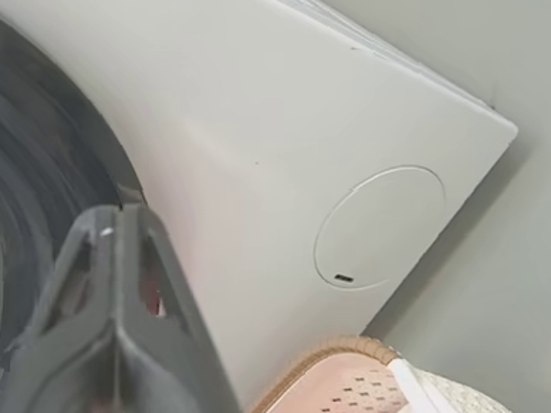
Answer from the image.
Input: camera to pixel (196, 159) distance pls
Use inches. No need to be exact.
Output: 17
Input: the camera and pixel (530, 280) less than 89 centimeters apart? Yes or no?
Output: Yes.
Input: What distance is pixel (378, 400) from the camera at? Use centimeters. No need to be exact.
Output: 51
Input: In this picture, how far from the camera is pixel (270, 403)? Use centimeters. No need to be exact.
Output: 51
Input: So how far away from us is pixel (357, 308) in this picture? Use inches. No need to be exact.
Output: 23
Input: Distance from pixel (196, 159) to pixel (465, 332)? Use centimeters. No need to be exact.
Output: 27
